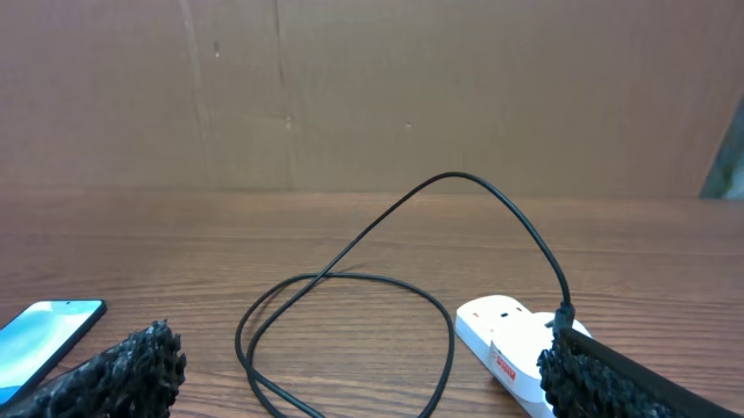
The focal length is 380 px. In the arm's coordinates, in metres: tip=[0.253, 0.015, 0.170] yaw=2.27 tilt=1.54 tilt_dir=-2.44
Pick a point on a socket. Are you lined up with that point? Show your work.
Socket: pixel (500, 337)
Spot straight below the gripper: below the picture
Offset right in the picture: about 0.095 m
Offset up in the picture: about 0.135 m
Picture right, in the arm's axes = (cos(yaw), sin(yaw)) = (cos(2.27), sin(2.27)) = (-0.644, 0.765)
Picture up, in the arm's axes = (-sin(yaw), cos(yaw)) = (-0.765, -0.644)
Move = offset right * picture right + offset up * picture up = 0.095 * (-0.644, 0.765) + 0.135 * (-0.765, -0.644) = (-0.164, -0.014) m
Target = tip + move = (0.253, 0.015) + (-0.164, -0.014) = (0.089, 0.001) m
Distance to move = sqrt((-0.164)^2 + (-0.014)^2) = 0.165 m
Lined up (within 0.02 m)? 0.165 >= 0.02, so no
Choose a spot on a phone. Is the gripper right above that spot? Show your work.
Phone: pixel (48, 331)
Spot straight below the gripper: below the picture
Offset right in the picture: about -0.296 m
Offset up in the picture: about 0.185 m
Picture right, in the arm's axes = (cos(yaw), sin(yaw)) = (cos(2.27), sin(2.27)) = (-0.644, 0.765)
Picture up, in the arm's axes = (-sin(yaw), cos(yaw)) = (-0.765, -0.644)
Move = offset right * picture right + offset up * picture up = -0.296 * (-0.644, 0.765) + 0.185 * (-0.765, -0.644) = (0.049, -0.346) m
Target = tip + move = (0.253, 0.015) + (0.049, -0.346) = (0.302, -0.331) m
Distance to move = sqrt(0.049^2 + (-0.346)^2) = 0.349 m
Lined up (within 0.02 m)? 0.349 >= 0.02, so no
